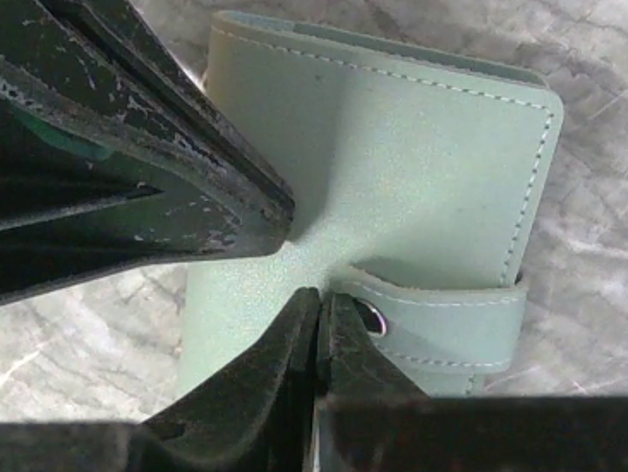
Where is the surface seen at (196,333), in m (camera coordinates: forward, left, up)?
(0.171, 0.029, -0.024)

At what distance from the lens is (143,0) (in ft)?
0.535

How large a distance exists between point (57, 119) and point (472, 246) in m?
0.085

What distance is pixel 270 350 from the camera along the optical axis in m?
0.107

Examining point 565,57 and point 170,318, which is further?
point 170,318

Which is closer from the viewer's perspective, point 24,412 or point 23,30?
point 23,30

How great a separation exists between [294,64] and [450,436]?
0.113 metres

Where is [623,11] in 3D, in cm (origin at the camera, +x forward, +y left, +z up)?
(13.0, -6.2, 4.5)

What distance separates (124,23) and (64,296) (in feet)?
0.400

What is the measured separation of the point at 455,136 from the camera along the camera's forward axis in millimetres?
132

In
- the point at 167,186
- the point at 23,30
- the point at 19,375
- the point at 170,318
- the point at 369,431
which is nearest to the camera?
the point at 369,431

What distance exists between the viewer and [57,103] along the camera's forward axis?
84mm

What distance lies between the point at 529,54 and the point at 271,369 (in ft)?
0.286

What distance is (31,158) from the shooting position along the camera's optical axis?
0.104 meters

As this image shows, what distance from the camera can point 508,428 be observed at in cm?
3.3

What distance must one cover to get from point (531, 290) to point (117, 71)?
105mm

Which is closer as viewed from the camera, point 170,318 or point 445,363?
point 445,363

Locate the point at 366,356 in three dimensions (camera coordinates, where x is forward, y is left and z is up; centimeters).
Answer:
(10.2, -0.8, -1.8)

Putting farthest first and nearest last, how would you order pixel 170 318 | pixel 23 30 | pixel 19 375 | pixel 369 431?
pixel 19 375 > pixel 170 318 > pixel 23 30 > pixel 369 431

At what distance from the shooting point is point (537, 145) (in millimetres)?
128

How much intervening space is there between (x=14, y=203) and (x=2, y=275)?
0.068 ft

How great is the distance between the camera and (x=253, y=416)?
0.081 m

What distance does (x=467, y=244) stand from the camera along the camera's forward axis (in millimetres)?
138
